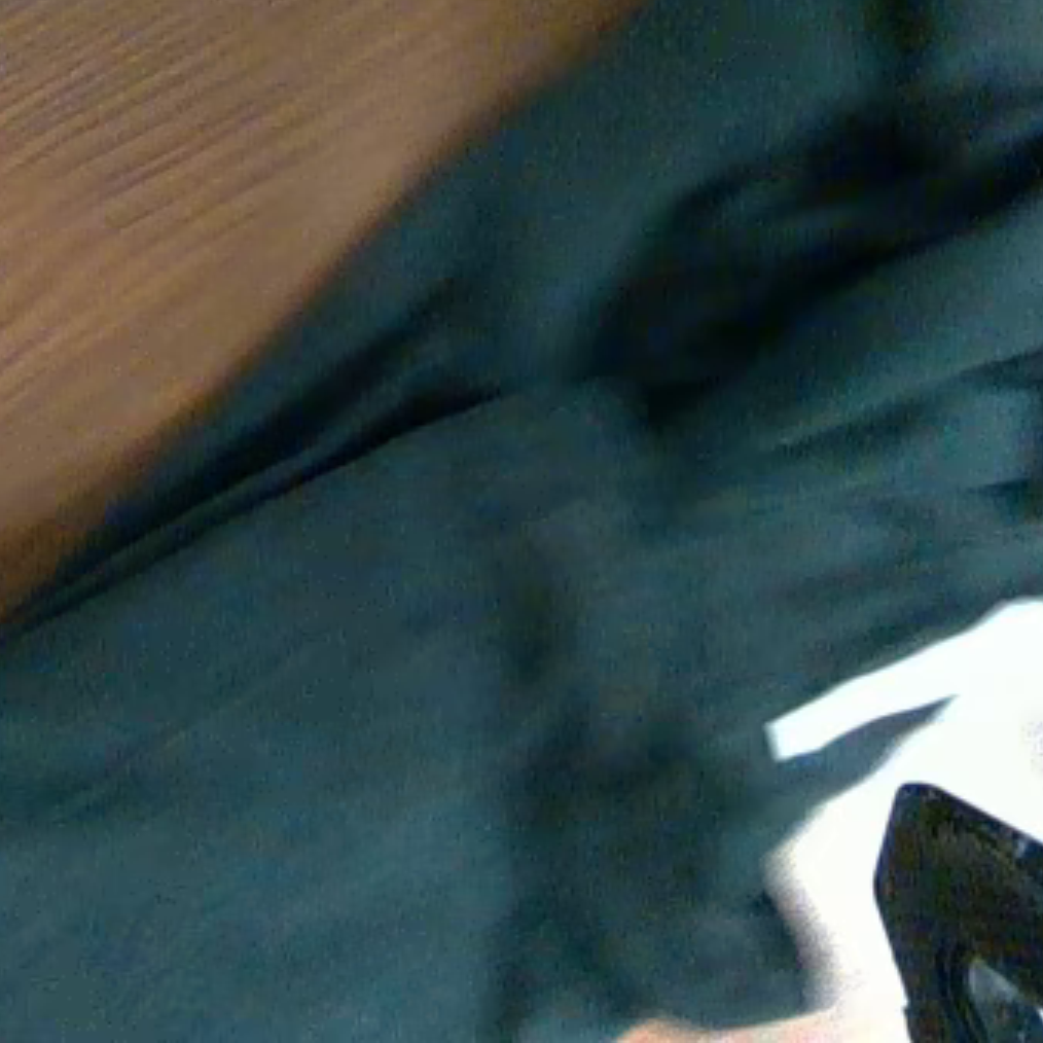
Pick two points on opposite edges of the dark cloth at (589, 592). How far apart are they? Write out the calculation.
Real span: about 19.6 cm
Edges: (321, 297), (796, 820)
Span in the image = sqrt((796 - 321)^2 + (820 - 297)^2) = 707 px
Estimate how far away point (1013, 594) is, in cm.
28.4
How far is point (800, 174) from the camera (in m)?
0.268
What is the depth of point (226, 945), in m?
0.236
